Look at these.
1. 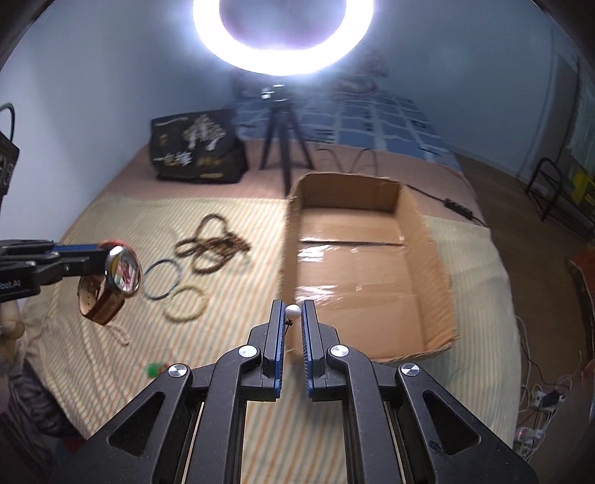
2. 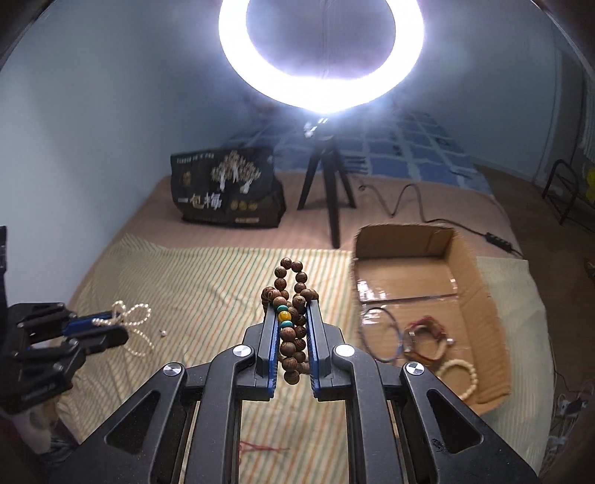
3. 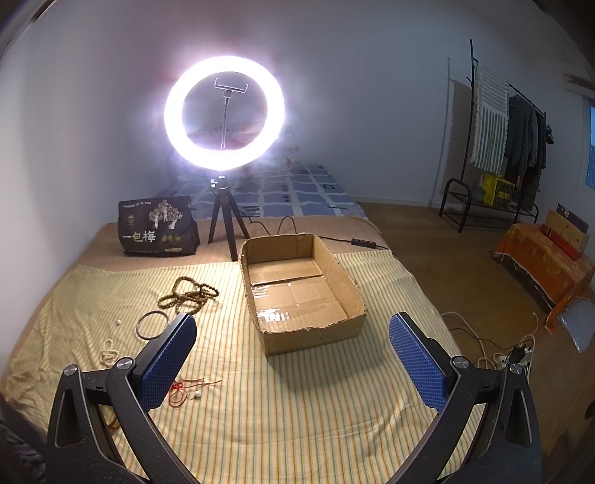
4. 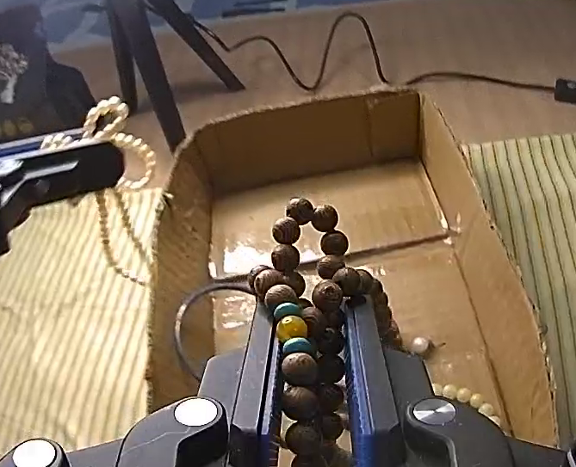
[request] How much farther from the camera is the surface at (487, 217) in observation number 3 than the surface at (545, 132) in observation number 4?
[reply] 1.425 m
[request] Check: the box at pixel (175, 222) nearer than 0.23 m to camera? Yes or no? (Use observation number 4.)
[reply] no
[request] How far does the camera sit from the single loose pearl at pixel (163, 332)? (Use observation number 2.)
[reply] approx. 0.289 m
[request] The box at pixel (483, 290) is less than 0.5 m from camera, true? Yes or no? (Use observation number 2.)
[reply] yes
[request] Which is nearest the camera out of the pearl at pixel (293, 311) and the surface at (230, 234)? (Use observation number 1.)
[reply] the pearl at pixel (293, 311)
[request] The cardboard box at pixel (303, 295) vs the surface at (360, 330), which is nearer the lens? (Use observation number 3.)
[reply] the surface at (360, 330)
